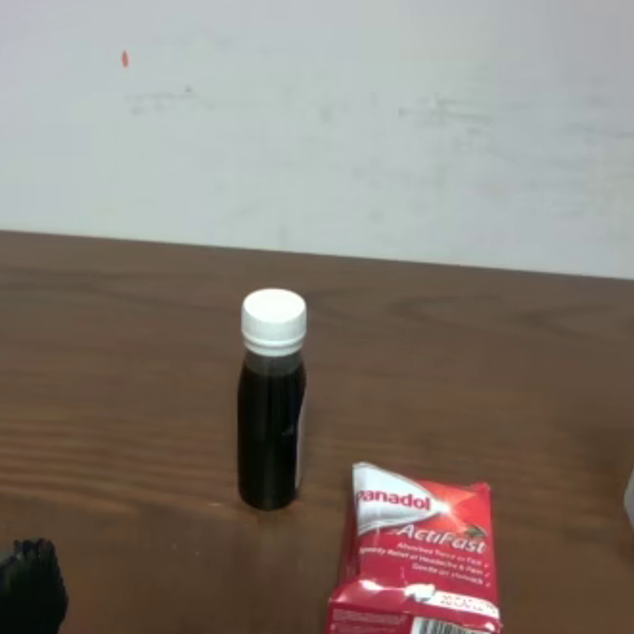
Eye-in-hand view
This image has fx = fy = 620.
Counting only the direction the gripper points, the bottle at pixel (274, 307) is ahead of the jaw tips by 189 mm.
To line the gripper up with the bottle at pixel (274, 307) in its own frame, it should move 30 mm to the left and 36 mm down.
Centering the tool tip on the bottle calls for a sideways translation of 30 mm to the left.
